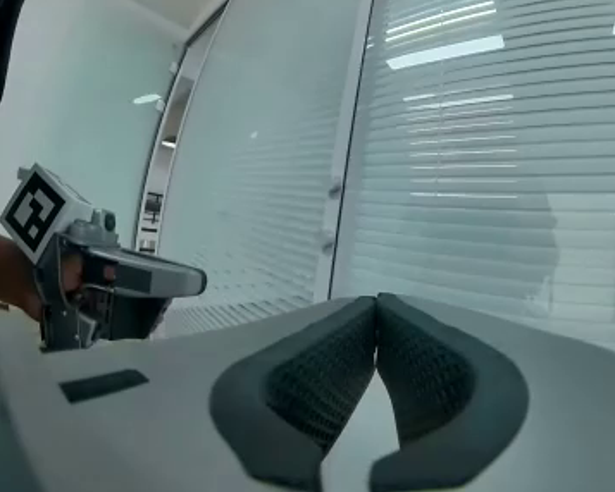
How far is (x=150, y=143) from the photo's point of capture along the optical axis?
6.473 feet

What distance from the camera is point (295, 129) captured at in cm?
56.7

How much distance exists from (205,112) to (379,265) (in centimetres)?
101.0

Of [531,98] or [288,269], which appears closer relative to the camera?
[531,98]

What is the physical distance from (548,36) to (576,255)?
0.318m

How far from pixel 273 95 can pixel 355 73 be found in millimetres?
298

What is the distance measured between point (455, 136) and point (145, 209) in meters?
2.284

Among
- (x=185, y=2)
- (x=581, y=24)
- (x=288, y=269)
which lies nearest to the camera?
(x=581, y=24)

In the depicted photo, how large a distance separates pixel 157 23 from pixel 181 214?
2.013m

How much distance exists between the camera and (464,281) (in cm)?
31.3

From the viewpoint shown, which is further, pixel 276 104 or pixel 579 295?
pixel 276 104

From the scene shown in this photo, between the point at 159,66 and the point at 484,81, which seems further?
the point at 159,66

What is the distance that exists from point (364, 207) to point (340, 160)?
0.103 metres

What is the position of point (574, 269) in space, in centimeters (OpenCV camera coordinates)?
(29.9, 5.2, 21.0)

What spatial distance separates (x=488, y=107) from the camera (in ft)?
0.874

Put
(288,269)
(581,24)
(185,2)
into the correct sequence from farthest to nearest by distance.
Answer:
(185,2), (288,269), (581,24)

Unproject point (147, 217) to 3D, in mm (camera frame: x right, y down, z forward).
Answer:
(-1284, -164, 2050)

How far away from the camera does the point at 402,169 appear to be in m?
0.375

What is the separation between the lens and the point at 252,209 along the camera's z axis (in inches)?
26.51

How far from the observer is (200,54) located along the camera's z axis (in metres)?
1.665

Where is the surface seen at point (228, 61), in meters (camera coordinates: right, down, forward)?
(-0.387, -0.754, 0.949)

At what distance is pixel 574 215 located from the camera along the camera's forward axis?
0.204 metres

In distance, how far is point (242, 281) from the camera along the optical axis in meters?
0.697
